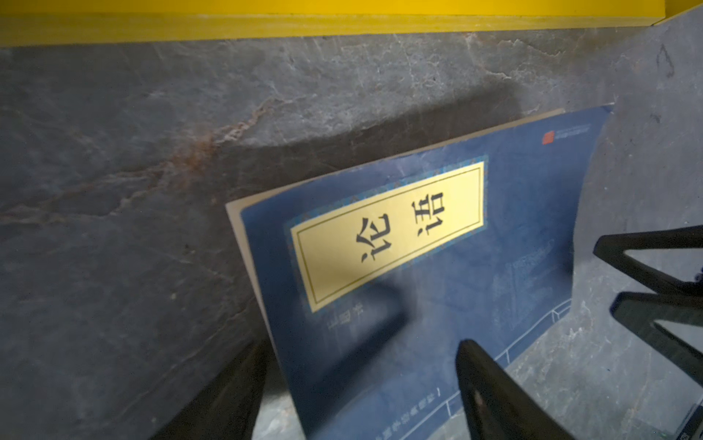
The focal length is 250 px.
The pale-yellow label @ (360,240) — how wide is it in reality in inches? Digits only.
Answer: 1.1
